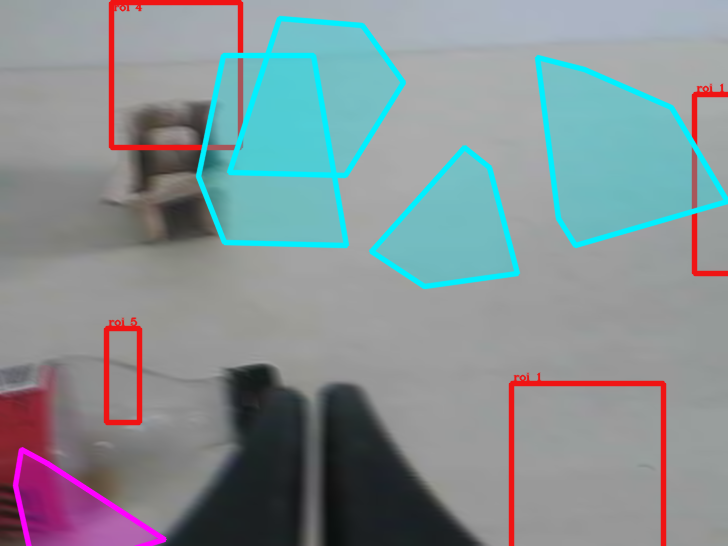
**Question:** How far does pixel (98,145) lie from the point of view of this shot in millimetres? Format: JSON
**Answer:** {"estimate_mm": 543}

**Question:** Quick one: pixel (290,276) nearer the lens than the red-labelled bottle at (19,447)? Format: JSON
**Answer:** {"estimate": false}

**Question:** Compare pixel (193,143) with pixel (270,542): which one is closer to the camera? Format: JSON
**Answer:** {"estimate": "pixel (270,542)"}

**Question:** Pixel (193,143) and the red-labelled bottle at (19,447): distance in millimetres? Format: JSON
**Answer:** {"estimate_mm": 230}

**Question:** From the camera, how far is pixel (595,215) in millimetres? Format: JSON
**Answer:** {"estimate_mm": 477}

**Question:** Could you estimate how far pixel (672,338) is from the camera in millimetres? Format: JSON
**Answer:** {"estimate_mm": 395}

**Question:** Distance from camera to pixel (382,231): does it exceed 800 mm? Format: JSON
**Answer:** {"estimate": false}

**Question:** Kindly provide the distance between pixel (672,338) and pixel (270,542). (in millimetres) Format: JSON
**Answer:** {"estimate_mm": 355}

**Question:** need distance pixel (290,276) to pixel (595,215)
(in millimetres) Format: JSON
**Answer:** {"estimate_mm": 187}

